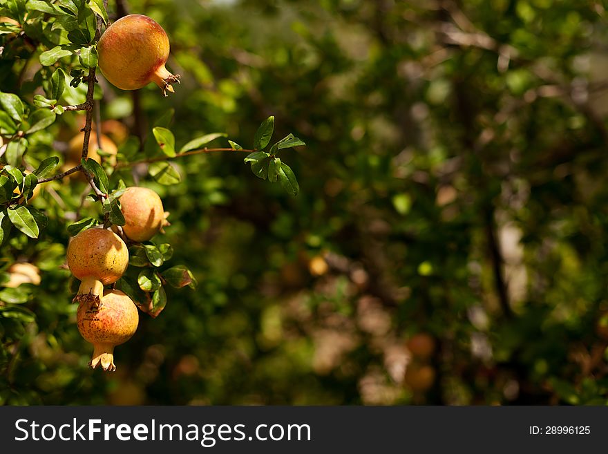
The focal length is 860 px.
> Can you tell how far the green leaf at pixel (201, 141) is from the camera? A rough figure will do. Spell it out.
Ninety-six centimetres.
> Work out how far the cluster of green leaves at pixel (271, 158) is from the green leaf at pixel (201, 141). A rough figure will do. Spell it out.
Fourteen centimetres.
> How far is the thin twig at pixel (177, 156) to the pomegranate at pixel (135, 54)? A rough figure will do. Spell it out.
Seventeen centimetres.
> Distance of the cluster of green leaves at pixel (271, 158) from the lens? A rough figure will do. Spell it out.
Eighty-five centimetres.
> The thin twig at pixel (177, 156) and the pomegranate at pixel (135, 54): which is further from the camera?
The thin twig.
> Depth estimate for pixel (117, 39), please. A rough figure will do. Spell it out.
Eighty centimetres.
